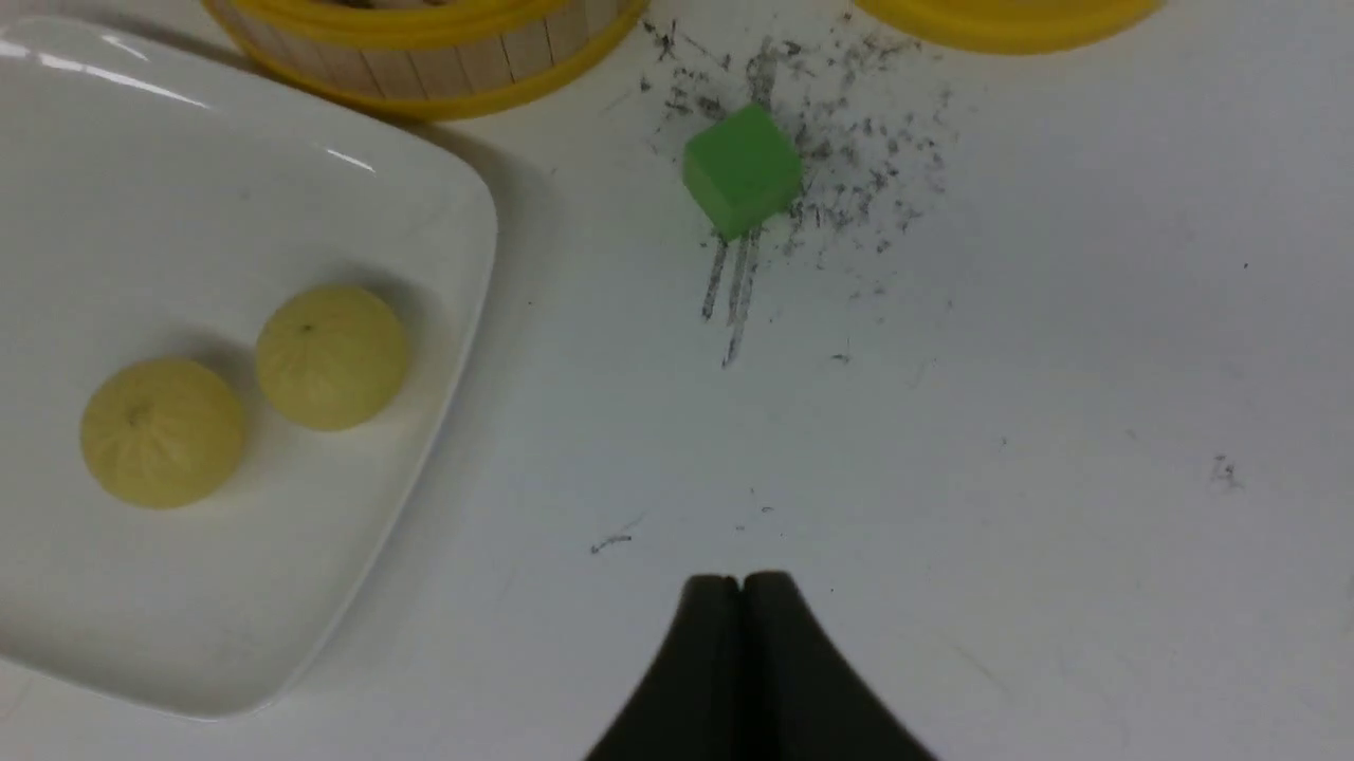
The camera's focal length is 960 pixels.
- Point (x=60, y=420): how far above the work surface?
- 0 inches.
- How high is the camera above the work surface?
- 15 inches.
